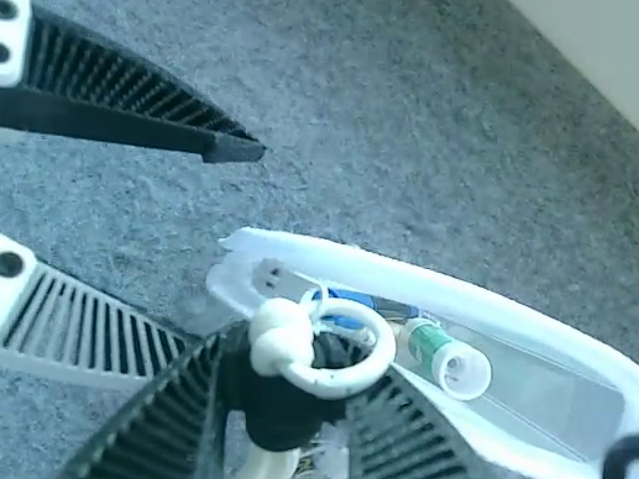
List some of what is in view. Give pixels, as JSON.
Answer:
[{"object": "pouch", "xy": [553, 412]}]

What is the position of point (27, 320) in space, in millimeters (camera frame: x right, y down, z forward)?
(-62, 17, 118)

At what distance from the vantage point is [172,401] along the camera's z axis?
9.7 centimetres

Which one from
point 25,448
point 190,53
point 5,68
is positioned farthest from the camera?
point 190,53

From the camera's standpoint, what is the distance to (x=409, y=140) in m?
0.383

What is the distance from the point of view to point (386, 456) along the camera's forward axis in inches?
3.50

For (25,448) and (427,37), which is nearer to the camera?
(25,448)

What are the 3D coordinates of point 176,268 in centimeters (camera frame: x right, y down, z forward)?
(-8.0, 1.6, 31.2)

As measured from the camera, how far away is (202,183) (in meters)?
0.332

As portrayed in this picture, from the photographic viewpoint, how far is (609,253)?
394 millimetres

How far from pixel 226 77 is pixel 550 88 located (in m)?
0.251

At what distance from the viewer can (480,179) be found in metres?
0.388

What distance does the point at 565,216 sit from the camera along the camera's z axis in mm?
395

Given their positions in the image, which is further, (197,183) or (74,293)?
(197,183)

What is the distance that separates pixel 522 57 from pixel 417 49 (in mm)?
90

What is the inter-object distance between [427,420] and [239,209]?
0.253 m

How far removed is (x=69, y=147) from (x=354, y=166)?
17.1 centimetres

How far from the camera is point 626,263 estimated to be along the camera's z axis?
1.294 feet
